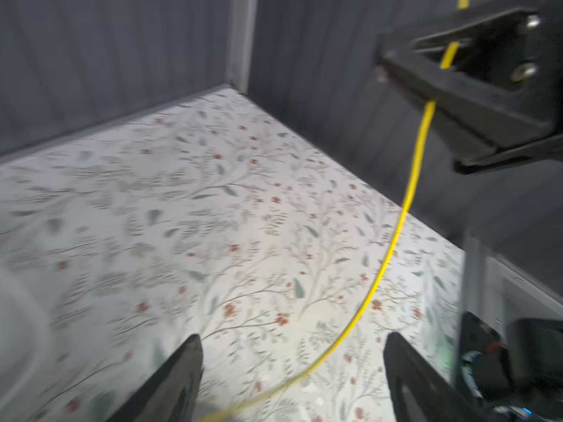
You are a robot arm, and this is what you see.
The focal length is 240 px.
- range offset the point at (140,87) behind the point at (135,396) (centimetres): 45
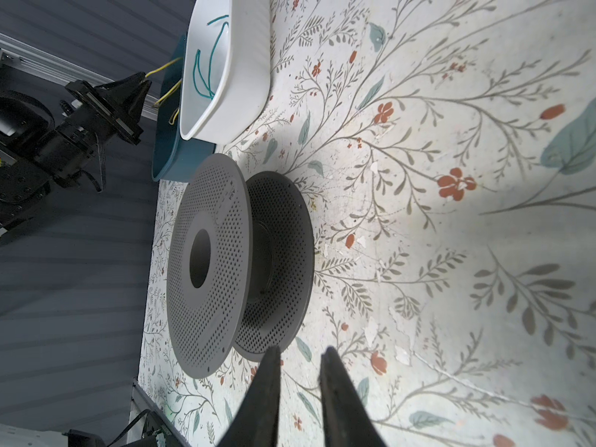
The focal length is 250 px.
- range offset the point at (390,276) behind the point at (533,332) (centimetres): 5
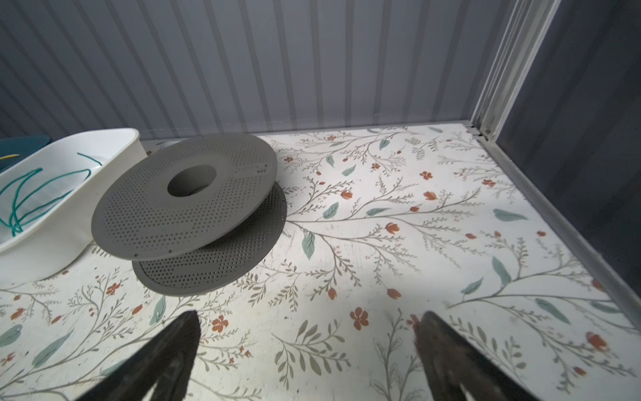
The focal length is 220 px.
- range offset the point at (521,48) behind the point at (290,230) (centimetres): 6
